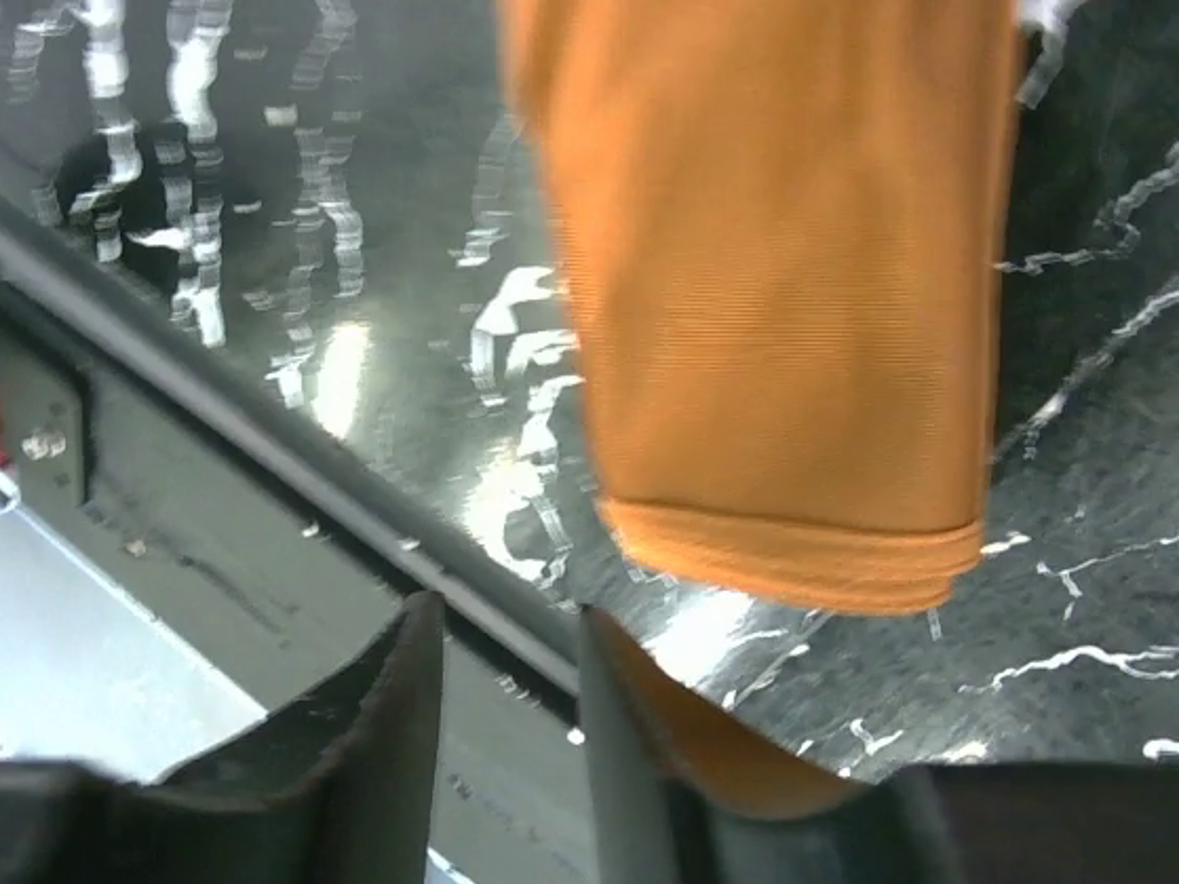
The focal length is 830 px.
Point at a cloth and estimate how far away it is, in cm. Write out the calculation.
Location: (779, 174)
Opposite edges: (572, 306), (996, 306)
Size in the image = 996 - 572 = 424 px
Physical size ≈ 7.3 cm
Distance = focal length × physical size / size in the image = 830 × 7.3 / 424 = 14.3 cm
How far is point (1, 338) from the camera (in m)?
0.309
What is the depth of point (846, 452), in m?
0.137
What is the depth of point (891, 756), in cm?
20.4
